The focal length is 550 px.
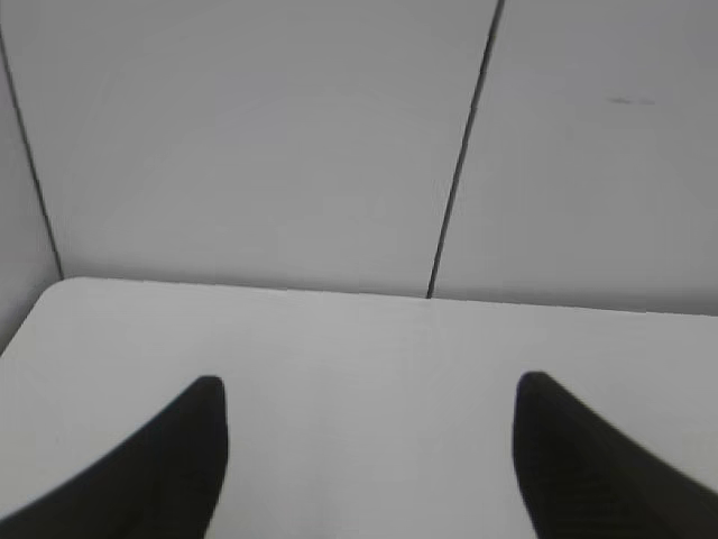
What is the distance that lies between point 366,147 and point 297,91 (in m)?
0.075

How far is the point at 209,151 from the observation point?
1.553 feet

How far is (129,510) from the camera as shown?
74 millimetres

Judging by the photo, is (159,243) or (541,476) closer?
(541,476)

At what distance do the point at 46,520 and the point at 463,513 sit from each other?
0.339m

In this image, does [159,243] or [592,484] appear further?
[159,243]

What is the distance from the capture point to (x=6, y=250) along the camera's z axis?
45.9 cm

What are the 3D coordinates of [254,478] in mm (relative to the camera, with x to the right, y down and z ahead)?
(-71, 146, 361)

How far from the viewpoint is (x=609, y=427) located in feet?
0.305

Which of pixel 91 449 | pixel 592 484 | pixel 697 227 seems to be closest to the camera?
pixel 592 484

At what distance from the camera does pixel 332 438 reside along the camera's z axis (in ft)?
1.292

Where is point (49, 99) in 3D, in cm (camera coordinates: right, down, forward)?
(-24.3, -12.0, 43.1)

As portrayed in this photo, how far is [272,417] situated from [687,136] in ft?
1.332

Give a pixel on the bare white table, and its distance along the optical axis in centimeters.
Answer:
[359,349], 47.3 centimeters

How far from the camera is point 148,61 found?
41.5 cm

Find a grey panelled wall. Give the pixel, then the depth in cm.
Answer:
[282, 147], 47.1 cm

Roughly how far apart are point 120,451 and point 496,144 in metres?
0.429

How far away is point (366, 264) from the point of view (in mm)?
552

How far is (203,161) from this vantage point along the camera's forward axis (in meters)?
0.479
